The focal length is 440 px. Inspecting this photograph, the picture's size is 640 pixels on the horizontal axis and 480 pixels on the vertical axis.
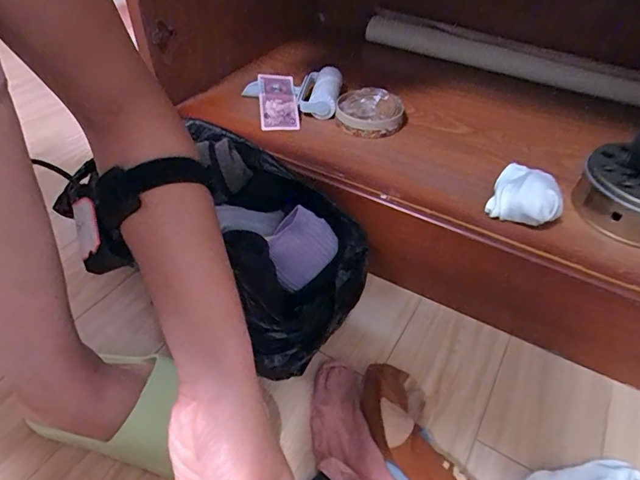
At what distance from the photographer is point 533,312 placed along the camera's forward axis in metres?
0.533

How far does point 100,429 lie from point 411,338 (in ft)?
1.359

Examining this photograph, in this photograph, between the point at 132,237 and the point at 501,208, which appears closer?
the point at 132,237

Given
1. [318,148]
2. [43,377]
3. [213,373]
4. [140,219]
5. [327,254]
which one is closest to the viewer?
[213,373]

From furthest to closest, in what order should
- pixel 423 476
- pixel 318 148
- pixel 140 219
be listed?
pixel 318 148, pixel 423 476, pixel 140 219

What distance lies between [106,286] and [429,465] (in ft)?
1.399

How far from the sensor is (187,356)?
28.8 cm

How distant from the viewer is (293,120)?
0.656 m

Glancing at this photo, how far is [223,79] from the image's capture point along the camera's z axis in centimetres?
72.4

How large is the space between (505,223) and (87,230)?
0.443m

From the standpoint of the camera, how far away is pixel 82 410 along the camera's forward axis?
0.403 m

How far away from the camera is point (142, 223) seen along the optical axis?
12.28 inches

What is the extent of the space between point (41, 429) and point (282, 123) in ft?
1.580

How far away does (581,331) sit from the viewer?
520 millimetres

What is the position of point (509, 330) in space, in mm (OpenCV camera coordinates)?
(248, 118, 572)

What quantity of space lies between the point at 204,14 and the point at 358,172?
38.0cm

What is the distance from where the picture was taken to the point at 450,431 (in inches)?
19.31

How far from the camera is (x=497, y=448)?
0.479 metres

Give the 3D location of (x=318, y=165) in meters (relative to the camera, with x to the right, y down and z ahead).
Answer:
(-0.002, -0.100, 0.590)

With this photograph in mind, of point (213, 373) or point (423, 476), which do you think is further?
point (423, 476)

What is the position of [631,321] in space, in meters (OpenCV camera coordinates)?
(0.341, 0.089, 0.479)

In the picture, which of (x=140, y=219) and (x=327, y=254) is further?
(x=327, y=254)

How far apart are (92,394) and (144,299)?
6.61 inches
